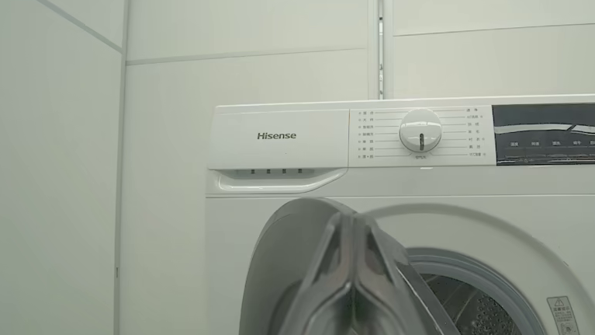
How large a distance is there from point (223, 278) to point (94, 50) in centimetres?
94.1

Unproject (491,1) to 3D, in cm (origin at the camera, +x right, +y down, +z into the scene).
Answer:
(53.8, -46.7, 101.1)

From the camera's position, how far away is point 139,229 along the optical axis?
1.265 meters

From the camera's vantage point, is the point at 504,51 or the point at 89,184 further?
the point at 89,184

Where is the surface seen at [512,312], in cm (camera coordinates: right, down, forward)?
(26.2, 17.9, 42.4)

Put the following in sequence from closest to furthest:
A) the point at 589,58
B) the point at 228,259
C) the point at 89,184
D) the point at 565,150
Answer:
the point at 565,150, the point at 228,259, the point at 589,58, the point at 89,184

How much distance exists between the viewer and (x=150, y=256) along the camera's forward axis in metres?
1.251

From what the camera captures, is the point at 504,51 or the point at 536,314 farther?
the point at 504,51

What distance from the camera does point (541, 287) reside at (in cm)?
42.0

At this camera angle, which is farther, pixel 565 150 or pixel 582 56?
pixel 582 56

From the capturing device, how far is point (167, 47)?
4.263 feet

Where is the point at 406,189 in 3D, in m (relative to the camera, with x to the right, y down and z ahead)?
(0.133, 0.028, 0.456)

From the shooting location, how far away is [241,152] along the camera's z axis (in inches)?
20.35

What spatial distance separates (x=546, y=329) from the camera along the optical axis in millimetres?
416

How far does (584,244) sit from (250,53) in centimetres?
104.0

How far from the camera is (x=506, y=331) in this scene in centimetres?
43.7

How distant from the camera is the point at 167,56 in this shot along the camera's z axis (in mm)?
1294

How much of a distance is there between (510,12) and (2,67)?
125.3 centimetres

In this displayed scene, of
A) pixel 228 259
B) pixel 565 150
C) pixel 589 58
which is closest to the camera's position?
pixel 565 150

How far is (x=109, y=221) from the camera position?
1.247 metres

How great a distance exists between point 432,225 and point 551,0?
0.904 m

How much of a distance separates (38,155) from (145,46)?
0.490 metres

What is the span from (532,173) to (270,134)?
332 millimetres
